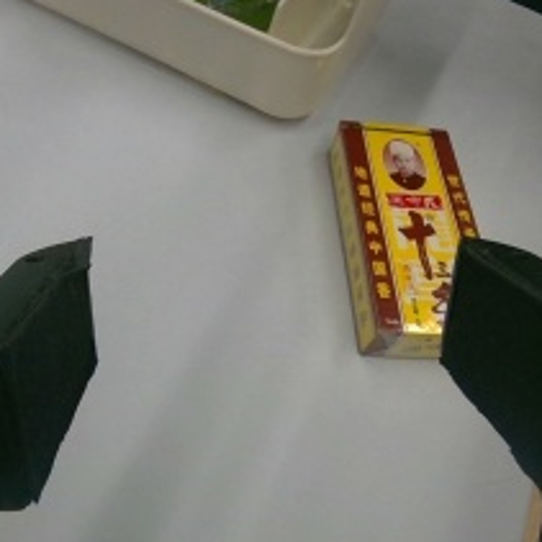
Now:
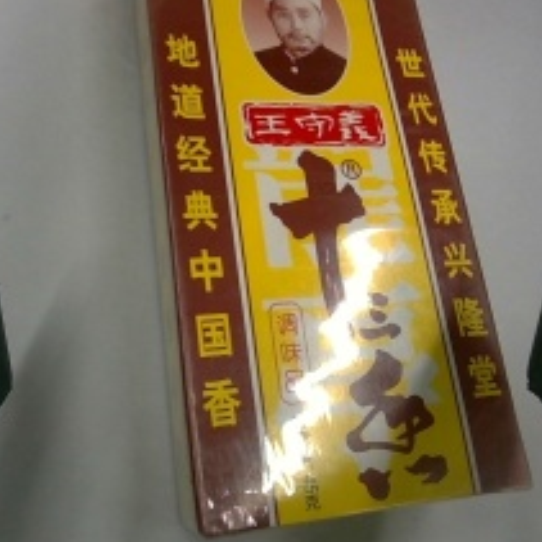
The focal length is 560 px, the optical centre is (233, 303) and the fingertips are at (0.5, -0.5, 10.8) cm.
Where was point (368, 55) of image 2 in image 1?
[435, 176]
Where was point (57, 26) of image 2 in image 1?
[295, 164]
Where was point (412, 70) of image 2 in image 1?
[454, 183]
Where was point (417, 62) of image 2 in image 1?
[456, 180]
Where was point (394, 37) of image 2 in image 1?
[446, 170]
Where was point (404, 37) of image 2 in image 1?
[450, 170]
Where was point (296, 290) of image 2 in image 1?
[409, 257]
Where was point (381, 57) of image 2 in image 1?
[441, 177]
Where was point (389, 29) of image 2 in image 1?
[444, 167]
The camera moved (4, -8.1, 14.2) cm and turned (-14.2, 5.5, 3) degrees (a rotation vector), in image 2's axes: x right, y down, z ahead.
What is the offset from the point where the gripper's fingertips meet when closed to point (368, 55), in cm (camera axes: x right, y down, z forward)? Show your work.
Same point in image 1: (435, 176)
Lens distortion: small
With the camera's turn undone = (435, 176) rotated by (14.2, -5.5, -3) degrees = (381, 14)
Parallax in y = 14 - 55 = -41 px
Pixels from centre = 14 - 303 = -289 px
Depth = (focal length · move down - pixels from centre · move ahead) / parallax = (560 · (-8.1) - (-289) · 14.2) / (-41) = (-4536 - (-4103.8)) / (-41) = -432.2 / (-41) = 10.5 cm
Right of the camera = (x - centre x) · depth / focal length = (368 - 233) · 10.5 / 560 = 2.5 cm
Down from the camera = (y - centre y) · depth / focal length = (55 - 303) · 10.5 / 560 = -4.7 cm
From the fingertips = (right, down, depth) - fingertips = (2.5, -4.7, 10.5) - (0.5, -0.5, 10.8) = (2.0, -4.2, -0.3) cm
Is that point where the fingertips would close? no
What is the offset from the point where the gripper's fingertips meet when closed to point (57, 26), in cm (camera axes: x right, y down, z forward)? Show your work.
Same point in image 1: (295, 164)
Lens distortion: small
With the camera's turn undone = (295, 164) rotated by (14.2, -5.5, -3) degrees = (232, 3)
Parallax in x = 232 - 57 = 175 px
Pixels from centre = 232 - 233 = -1 px
Depth = (focal length · move right - pixels from centre · move ahead) / parallax = (560 · 4 - (-1) · 14.2) / 175 = (2240 - (-14.2)) / 175 = 2254.2 / 175 = 12.9 cm
Right of the camera = (x - centre x) · depth / focal length = (57 - 233) · 12.9 / 560 = -4.1 cm
Down from the camera = (y - centre y) · depth / focal length = (26 - 303) · 12.9 / 560 = -6.4 cm
From the fingertips = (right, down, depth) - fingertips = (-4.1, -6.4, 12.9) - (0.5, -0.5, 10.8) = (-4.6, -5.9, 2.1) cm
Is that point where the fingertips would close? no
